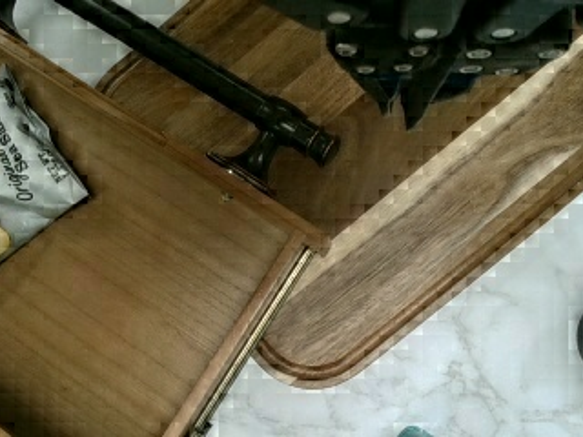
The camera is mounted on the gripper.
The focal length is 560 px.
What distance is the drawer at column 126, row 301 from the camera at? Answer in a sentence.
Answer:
The depth of the drawer at column 126, row 301 is 42.9 cm.
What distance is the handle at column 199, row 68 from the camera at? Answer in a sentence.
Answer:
The depth of the handle at column 199, row 68 is 38.5 cm.
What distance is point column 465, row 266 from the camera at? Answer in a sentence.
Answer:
The depth of point column 465, row 266 is 42.6 cm.
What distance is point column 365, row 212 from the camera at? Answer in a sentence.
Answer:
The depth of point column 365, row 212 is 43.6 cm.
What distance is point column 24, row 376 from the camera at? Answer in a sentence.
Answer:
The depth of point column 24, row 376 is 43.1 cm.
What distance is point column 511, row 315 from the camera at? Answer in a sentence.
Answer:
The depth of point column 511, row 315 is 43.2 cm.
